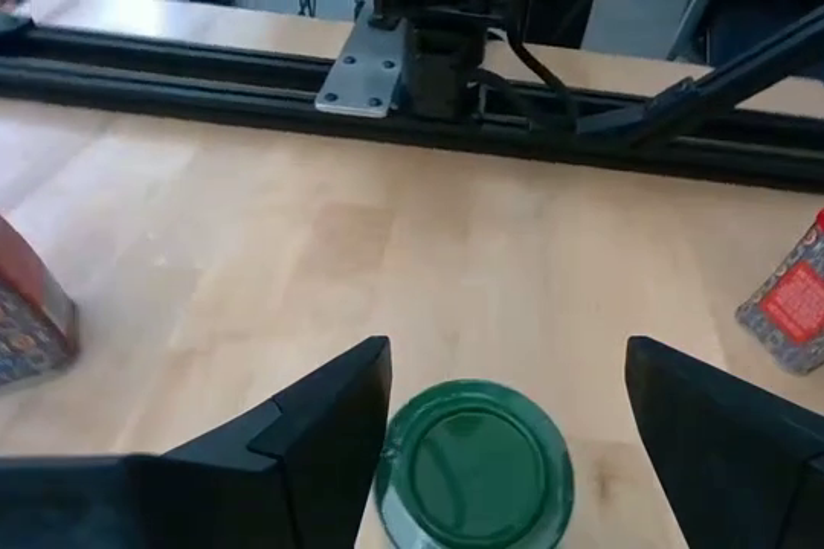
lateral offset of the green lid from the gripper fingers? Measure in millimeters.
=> Should be 8 millimetres left.
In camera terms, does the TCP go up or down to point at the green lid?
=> That's a move down.
